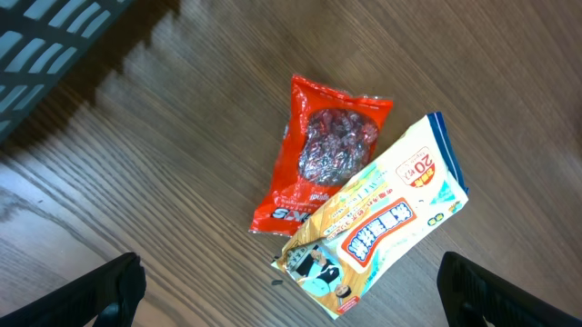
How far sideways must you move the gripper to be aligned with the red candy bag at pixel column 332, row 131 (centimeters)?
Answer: right by 3.8
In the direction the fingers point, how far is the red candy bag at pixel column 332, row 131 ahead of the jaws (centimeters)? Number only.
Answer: 19.1
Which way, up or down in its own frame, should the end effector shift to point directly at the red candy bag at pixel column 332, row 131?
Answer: down
